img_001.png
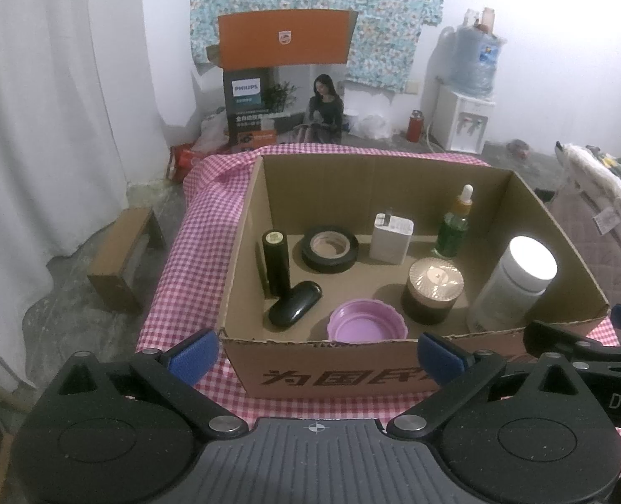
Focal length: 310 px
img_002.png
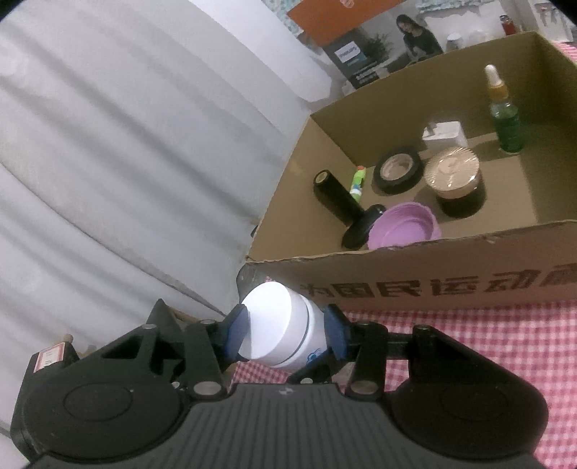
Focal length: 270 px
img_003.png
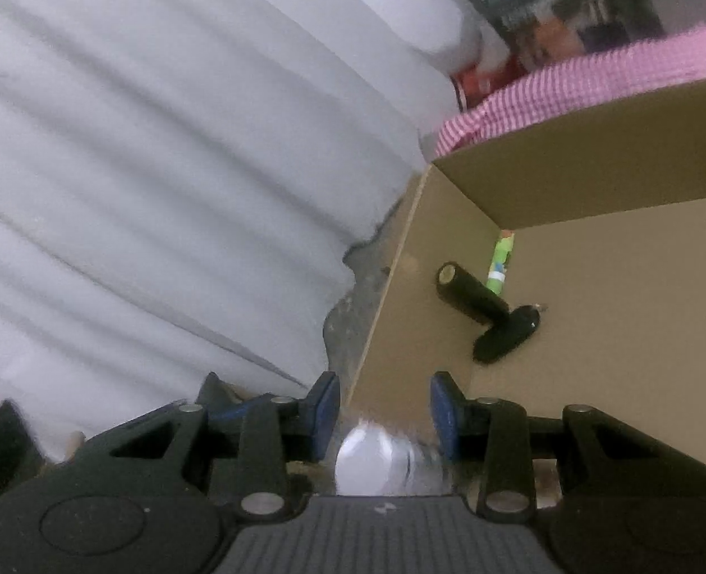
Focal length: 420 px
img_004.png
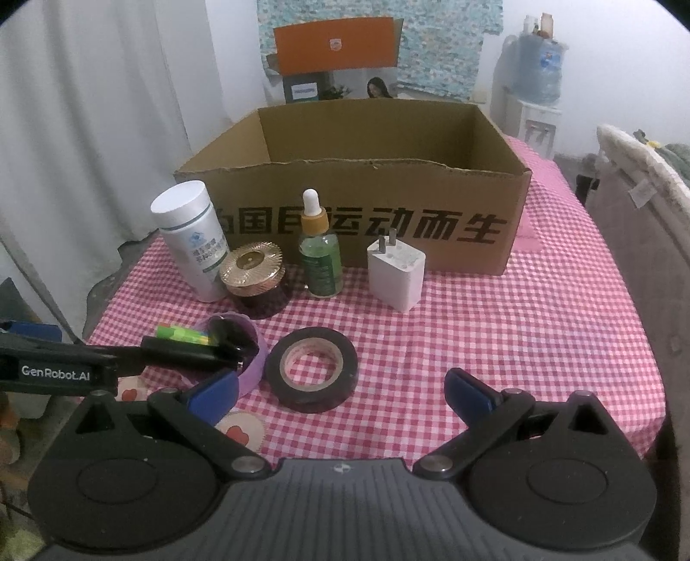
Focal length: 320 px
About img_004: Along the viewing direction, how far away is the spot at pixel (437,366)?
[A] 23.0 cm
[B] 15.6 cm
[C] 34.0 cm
[A]
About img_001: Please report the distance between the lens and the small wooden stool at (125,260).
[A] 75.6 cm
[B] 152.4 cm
[A]
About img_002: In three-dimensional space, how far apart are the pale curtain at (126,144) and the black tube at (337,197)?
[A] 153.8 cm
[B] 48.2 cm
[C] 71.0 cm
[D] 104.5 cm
[D]
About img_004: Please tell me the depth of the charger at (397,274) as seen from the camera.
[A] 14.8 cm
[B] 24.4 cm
[B]
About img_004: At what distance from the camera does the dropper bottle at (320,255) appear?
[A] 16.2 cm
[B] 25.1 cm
[B]
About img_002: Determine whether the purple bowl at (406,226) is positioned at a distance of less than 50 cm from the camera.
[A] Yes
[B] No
[A]
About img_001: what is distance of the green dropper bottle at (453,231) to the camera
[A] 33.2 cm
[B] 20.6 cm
[A]
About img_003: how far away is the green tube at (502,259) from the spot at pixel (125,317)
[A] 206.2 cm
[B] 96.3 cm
[B]
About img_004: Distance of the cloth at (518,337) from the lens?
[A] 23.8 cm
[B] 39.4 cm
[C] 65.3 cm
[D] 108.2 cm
[A]
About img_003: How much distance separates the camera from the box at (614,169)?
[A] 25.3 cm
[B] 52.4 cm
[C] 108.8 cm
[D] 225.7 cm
[A]
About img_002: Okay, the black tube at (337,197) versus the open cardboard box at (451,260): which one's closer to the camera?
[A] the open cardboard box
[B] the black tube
[A]
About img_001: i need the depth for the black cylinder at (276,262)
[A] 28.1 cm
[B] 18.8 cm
[A]
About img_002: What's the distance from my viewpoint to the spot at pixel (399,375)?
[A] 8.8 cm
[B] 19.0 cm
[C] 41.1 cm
[B]
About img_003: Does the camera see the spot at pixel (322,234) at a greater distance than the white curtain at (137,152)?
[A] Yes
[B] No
[A]
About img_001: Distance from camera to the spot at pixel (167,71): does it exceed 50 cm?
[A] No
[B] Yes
[B]
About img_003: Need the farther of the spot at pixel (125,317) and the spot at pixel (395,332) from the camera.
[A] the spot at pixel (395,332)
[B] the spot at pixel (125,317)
[B]
